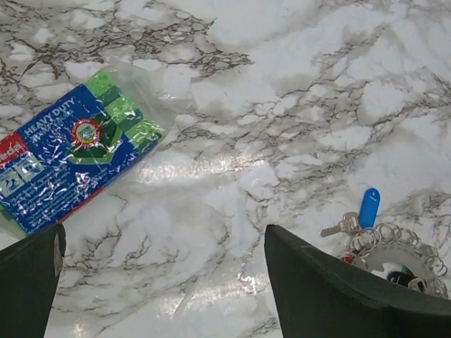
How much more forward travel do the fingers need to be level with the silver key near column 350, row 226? 13.7 centimeters
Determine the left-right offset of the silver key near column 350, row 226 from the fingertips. 19.4 centimeters to the right
